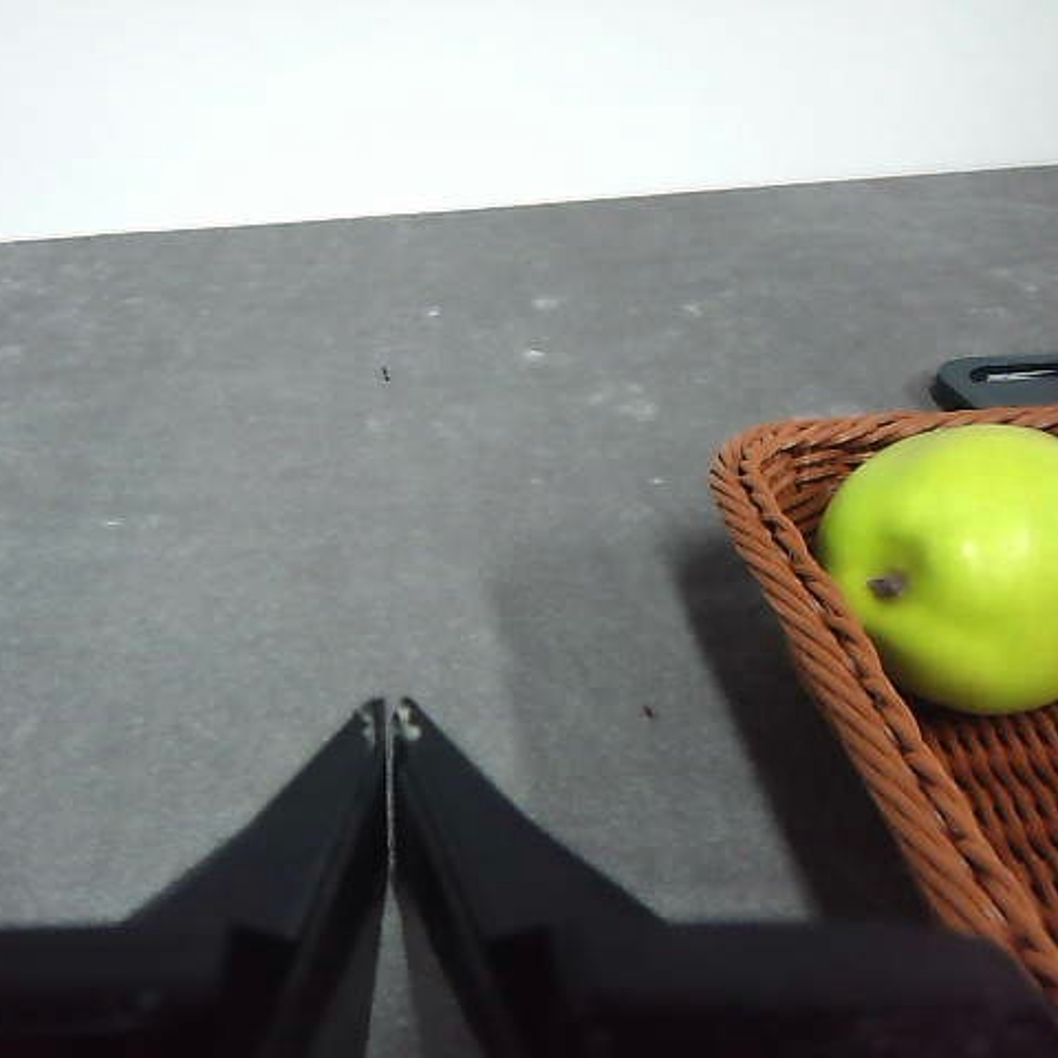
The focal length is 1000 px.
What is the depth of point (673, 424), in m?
0.45
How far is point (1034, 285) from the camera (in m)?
0.55
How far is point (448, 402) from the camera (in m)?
0.48
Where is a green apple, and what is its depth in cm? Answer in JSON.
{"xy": [964, 563], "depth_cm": 23.1}
